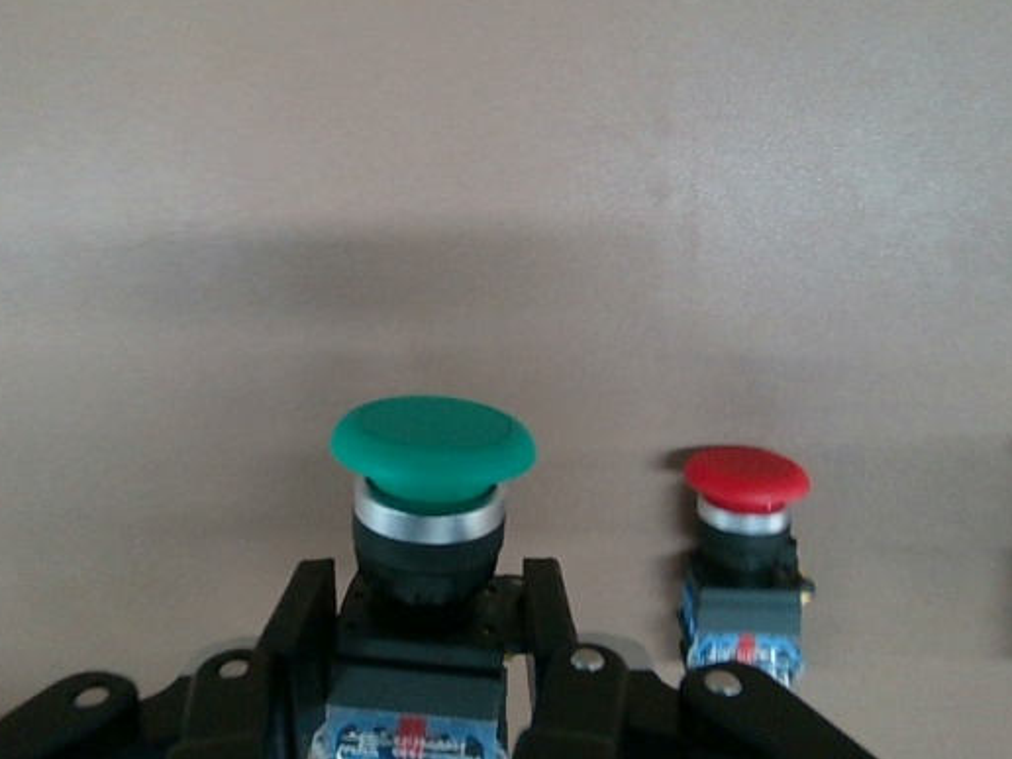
<question>Sorting items by how far they are from the camera, farthest first, does the red-capped button near (x=736, y=477) come after the green-capped button near (x=436, y=452)?</question>
<answer>no</answer>
<question>Which horizontal direction in the image must a gripper holding the green-capped button near (x=436, y=452) go to deliver it to the red-capped button near (x=736, y=477), right or left?</question>
<answer>right</answer>
<question>With only the camera's flash as light, would the red-capped button near (x=736, y=477) receive less flash light than the green-capped button near (x=436, y=452)?</question>
<answer>yes</answer>
<question>For an observer opposite the camera and looking at it, does the green-capped button near (x=436, y=452) appear to the left of the red-capped button near (x=736, y=477)?</question>
<answer>no</answer>
